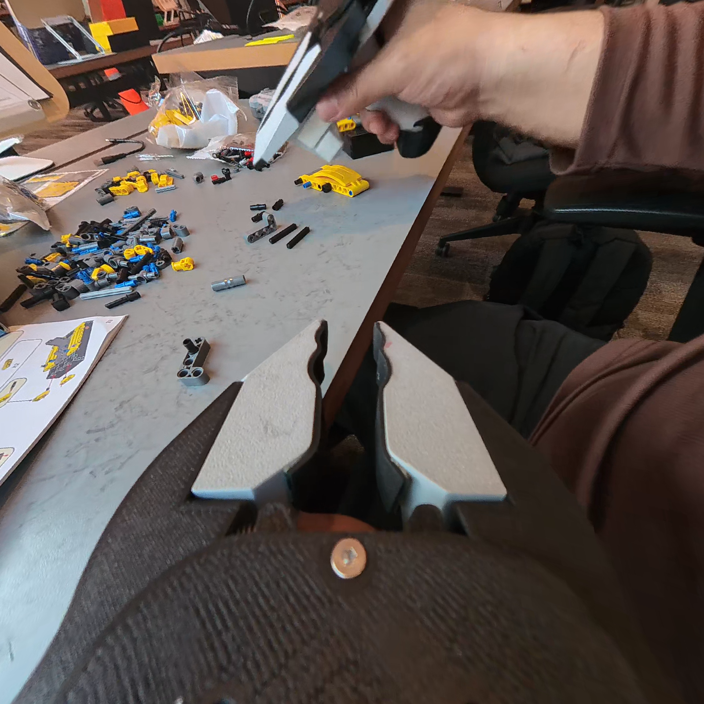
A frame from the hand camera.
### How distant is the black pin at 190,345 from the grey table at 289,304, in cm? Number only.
6.7

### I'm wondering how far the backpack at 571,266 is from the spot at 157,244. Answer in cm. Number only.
76.2

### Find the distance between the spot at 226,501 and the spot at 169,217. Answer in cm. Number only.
33.7

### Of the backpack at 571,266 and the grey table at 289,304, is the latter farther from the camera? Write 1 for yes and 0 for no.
0

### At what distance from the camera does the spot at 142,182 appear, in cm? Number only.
36.9

